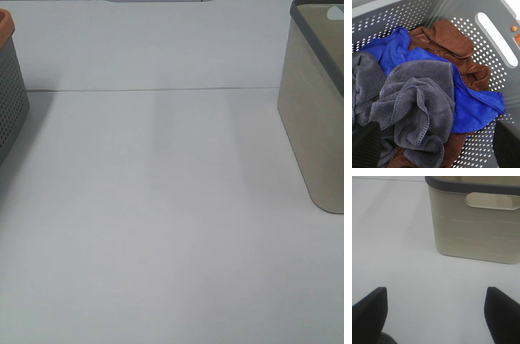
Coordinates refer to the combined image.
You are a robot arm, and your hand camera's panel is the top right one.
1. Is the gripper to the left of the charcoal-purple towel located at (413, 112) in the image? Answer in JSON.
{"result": false}
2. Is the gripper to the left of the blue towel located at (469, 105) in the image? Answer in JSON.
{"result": true}
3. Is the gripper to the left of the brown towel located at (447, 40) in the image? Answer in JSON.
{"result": true}
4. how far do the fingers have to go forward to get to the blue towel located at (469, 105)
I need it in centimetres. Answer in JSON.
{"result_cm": 21.9}
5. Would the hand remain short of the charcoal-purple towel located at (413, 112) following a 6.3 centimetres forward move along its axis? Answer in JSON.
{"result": true}
